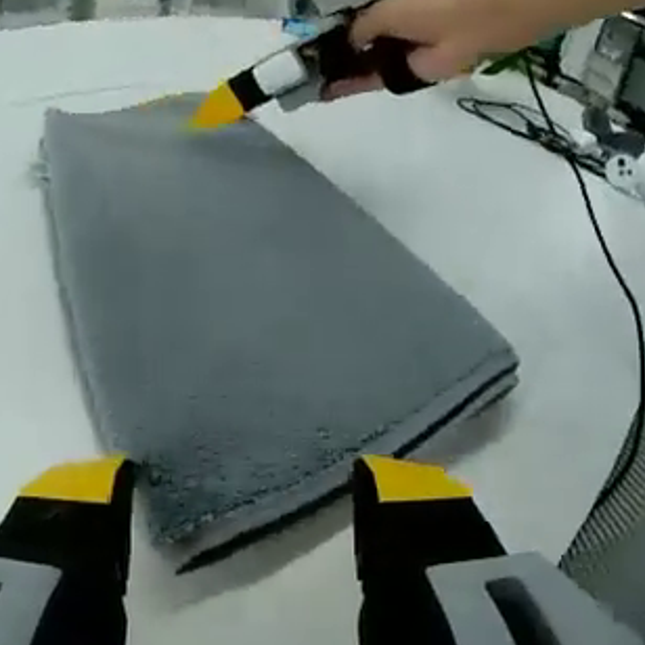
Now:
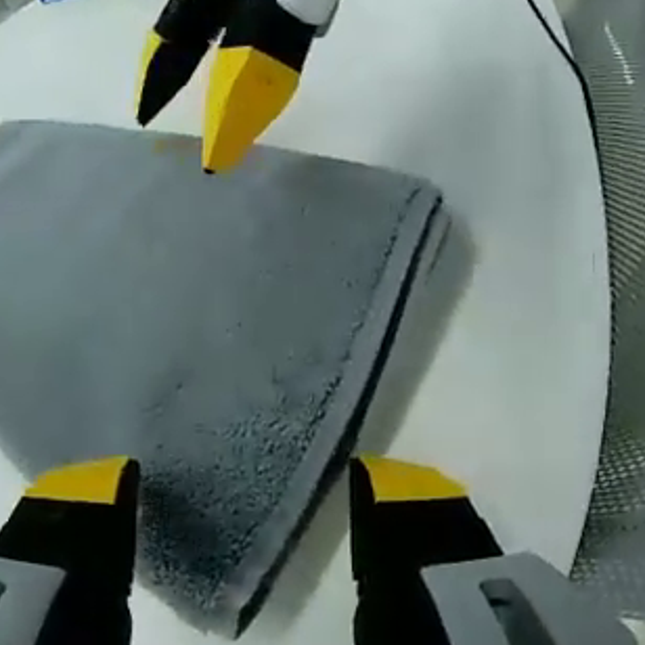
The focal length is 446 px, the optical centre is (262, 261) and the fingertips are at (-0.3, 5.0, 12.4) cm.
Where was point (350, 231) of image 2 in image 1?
[440, 348]
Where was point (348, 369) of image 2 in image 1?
[394, 430]
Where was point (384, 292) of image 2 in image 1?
[444, 399]
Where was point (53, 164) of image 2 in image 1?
[235, 152]
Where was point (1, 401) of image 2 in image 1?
[96, 297]
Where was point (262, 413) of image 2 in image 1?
[316, 424]
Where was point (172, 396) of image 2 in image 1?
[242, 372]
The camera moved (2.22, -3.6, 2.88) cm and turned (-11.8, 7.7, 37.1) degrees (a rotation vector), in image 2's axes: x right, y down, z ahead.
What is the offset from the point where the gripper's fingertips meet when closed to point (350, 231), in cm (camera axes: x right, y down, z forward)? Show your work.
In image 1: (440, 348)
Lens distortion: noticeable, but triangulation still works here
Without the rotation = (440, 348) rotated by (11.8, -7.7, -37.1) degrees = (365, 158)
Parallax in y = 158 - 231 = -73 px
Pixels from centre = 158 - 261 = -103 px
Depth = (focal length * move down - pixels from centre * move ahead) / parallax = (446 * (-3.6) - (-103) * 2.88) / (-73) = (-1605.6 - (-296.64)) / (-73) = -1308.96 / (-73) = 17.9 cm
Right of the camera = (x - centre x) * depth / focal length = (350 - 262) * 17.9 / 446 = 3.5 cm
Down from the camera = (y - centre y) * depth / focal length = (231 - 261) * 17.9 / 446 = -1.2 cm
Offset = (right, down, depth) - fingertips = (3.5, -1.2, 17.9) - (-0.3, 5.0, 12.4) = (3.8, -6.2, 5.5) cm
If I closed now, would that point be between the fingertips? no
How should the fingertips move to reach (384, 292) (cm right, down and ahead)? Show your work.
In image 1: (444, 399)
Lens distortion: noticeable, but triangulation still works here
Without the rotation = (444, 399) rotated by (11.8, -7.7, -37.1) degrees = (394, 196)
Parallax in y = 196 - 292 = -96 px
Pixels from centre = 196 - 261 = -65 px
Depth = (focal length * move down - pixels from centre * move ahead) / parallax = (446 * (-3.6) - (-65) * 2.88) / (-96) = (-1605.6 - (-187.2)) / (-96) = -1418.4 / (-96) = 14.8 cm
Right of the camera ≈ 4.2 cm
Down from the camera ≈ 1.1 cm
Offset = (right, down, depth) - fingertips = (4.2, 1.1, 14.8) - (-0.3, 5.0, 12.4) = (4.5, -3.9, 2.4) cm
If I closed now, would that point be between the fingertips? no
